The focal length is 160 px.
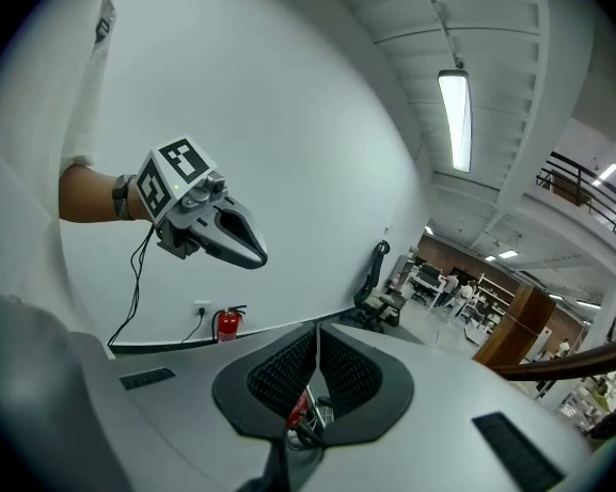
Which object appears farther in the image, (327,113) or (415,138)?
(415,138)

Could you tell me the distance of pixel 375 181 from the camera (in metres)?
1.31

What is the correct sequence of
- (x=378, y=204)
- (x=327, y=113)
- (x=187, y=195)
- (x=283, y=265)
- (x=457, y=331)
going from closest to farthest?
(x=187, y=195) → (x=327, y=113) → (x=283, y=265) → (x=378, y=204) → (x=457, y=331)

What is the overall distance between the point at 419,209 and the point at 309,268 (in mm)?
2227

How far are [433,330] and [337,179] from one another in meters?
4.51

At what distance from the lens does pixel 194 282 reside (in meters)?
0.77

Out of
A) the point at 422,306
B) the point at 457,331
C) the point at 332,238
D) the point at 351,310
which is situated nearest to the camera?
the point at 332,238

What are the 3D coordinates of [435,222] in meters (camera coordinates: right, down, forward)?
(4.228, -0.783, 4.465)

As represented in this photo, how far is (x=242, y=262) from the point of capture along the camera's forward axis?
0.21 meters

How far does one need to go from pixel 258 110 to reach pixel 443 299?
711.3 centimetres

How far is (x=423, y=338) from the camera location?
266.4cm

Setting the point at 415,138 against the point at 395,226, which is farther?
the point at 395,226

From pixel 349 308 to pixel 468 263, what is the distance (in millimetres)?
5654

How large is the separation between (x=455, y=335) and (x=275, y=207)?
5.55m

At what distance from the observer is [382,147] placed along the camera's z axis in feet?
3.85

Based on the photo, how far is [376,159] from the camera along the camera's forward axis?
119.3cm

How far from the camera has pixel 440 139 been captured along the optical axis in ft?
4.41

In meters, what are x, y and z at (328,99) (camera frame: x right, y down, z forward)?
(0.105, -0.851, 0.740)

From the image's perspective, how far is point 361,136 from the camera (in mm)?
995

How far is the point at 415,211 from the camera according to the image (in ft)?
7.35

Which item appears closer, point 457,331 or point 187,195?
point 187,195

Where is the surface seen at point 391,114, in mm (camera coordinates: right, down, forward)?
(702, -1140, 1056)

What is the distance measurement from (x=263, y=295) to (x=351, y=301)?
1.42 m
